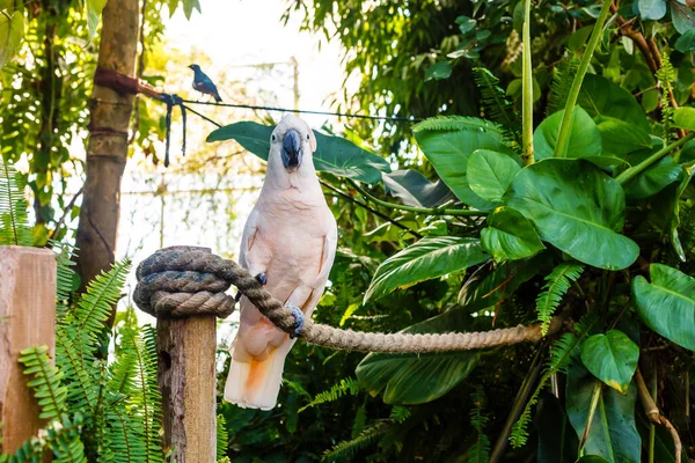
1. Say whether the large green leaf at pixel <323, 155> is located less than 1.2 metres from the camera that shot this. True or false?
False
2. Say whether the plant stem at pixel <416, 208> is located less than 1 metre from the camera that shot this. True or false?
False
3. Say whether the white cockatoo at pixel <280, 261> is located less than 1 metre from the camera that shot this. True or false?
False
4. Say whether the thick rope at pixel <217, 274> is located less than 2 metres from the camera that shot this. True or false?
True
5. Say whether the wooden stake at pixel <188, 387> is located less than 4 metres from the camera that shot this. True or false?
True
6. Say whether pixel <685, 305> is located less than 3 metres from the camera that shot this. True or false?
True
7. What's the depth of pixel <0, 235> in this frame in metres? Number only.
1.43
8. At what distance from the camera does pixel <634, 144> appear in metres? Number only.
2.21
